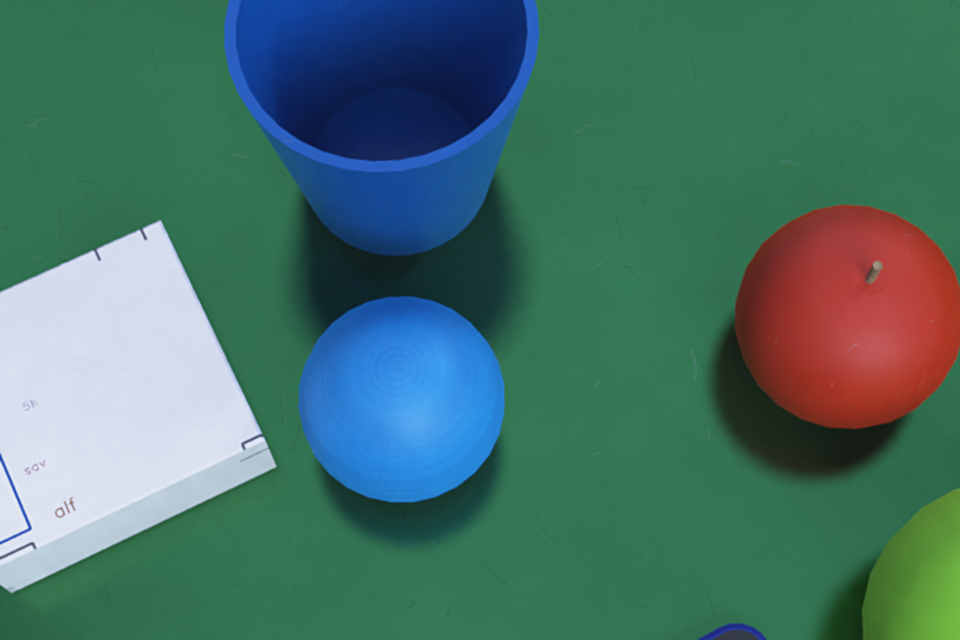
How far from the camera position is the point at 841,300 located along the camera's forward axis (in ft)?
1.498

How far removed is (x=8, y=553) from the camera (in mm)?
461

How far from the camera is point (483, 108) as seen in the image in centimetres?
51.5

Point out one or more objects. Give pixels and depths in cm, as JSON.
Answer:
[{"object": "cup", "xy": [385, 106], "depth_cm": 53.5}]

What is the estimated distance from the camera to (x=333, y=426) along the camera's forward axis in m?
0.455

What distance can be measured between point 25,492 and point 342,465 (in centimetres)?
8.7

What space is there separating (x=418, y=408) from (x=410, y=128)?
117mm

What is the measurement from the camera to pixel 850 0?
552 millimetres

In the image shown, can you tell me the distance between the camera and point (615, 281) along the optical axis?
1.703 feet

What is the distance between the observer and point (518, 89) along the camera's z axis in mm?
444

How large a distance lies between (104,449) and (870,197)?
24.0 centimetres

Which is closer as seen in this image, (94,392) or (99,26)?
(94,392)

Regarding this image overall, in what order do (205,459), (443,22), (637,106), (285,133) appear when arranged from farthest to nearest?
(637,106) → (443,22) → (205,459) → (285,133)

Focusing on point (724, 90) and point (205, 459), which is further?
point (724, 90)

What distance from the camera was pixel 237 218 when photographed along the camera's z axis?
526 mm

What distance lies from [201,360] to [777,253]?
16.1 centimetres

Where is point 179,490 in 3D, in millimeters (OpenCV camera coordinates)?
(-83, 47, 476)

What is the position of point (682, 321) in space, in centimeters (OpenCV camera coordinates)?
(6.0, 0.0, 51.5)
